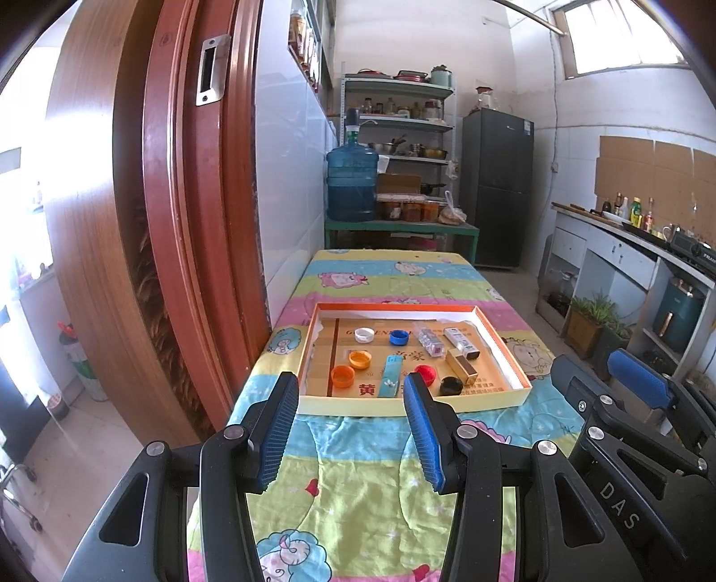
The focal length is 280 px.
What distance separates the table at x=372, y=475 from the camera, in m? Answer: It's 0.237 m away.
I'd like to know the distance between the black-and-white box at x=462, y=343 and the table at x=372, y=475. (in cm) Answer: Estimated: 25.8 cm.
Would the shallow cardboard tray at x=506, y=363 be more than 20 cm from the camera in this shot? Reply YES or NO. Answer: YES
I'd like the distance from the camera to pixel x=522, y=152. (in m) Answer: Around 1.798 m.
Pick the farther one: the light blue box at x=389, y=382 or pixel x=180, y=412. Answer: I think pixel x=180, y=412.
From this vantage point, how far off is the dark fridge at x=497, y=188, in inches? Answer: Roughly 78.9 in.
